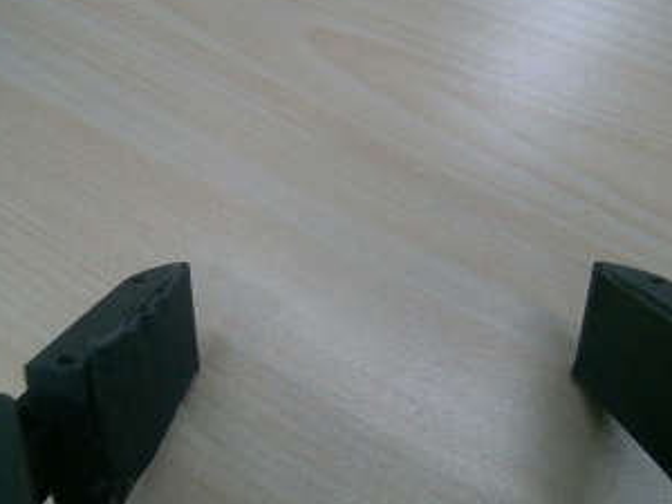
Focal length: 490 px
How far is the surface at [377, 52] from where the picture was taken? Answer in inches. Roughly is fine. 6 in
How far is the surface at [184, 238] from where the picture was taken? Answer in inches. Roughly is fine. 5 in
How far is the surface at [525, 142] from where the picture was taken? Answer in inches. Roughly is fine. 5 in
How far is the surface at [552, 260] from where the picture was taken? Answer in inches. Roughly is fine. 5 in
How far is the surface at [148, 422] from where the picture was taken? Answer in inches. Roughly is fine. 3 in
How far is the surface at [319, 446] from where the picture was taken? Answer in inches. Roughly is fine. 4 in
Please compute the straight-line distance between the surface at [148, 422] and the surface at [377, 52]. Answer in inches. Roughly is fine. 5 in
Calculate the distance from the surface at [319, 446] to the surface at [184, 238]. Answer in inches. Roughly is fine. 2 in
